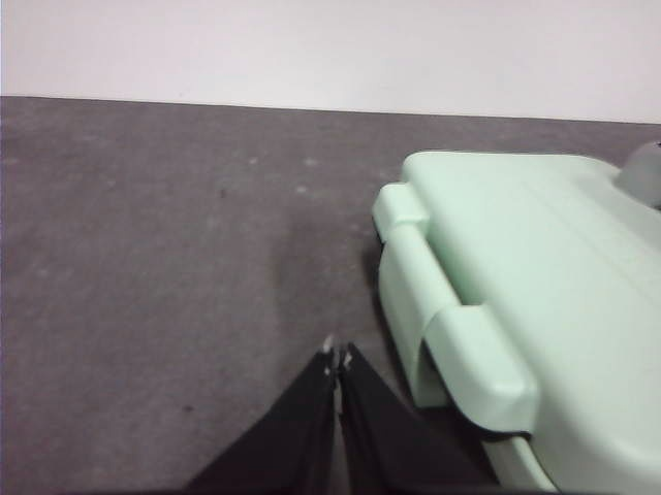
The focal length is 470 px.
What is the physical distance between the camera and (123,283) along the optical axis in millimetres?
317

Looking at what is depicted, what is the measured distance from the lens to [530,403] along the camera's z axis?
169 millimetres

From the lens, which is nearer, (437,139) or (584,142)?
(437,139)

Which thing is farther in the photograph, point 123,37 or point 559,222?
point 123,37

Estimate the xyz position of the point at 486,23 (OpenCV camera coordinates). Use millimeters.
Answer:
(207, -314, 658)

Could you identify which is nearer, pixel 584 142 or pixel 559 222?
pixel 559 222

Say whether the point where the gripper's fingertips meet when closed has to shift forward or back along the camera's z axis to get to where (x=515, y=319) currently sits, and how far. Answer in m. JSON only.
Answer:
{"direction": "forward", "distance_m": 0.058}

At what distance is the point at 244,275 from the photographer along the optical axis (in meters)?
0.34

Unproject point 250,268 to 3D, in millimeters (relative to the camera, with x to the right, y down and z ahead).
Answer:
(-65, 15, 345)

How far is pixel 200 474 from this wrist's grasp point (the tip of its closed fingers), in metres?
0.07

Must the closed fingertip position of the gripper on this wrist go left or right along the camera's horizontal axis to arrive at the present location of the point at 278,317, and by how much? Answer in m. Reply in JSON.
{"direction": "left", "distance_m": 0.039}

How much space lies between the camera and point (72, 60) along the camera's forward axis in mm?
603

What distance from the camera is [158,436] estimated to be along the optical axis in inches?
8.90

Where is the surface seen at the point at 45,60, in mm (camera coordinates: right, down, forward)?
(-371, -239, 597)

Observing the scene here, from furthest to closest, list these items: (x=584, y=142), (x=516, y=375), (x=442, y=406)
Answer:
(x=584, y=142), (x=442, y=406), (x=516, y=375)

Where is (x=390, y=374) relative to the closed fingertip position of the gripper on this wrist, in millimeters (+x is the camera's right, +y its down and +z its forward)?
(31, 47, 139)

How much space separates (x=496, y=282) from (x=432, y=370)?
5.3cm

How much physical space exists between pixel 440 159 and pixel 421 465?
28.0cm

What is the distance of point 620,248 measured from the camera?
243mm

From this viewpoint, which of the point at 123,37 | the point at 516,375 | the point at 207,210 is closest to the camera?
the point at 516,375

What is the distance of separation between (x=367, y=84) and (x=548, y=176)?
419 millimetres

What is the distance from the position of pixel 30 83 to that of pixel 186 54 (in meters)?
0.20

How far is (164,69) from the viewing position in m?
0.63

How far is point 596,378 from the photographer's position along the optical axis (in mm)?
164

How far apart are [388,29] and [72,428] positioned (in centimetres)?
59.9

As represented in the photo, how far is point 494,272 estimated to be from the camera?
0.22 m

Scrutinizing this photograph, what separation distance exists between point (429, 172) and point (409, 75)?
42.6 cm
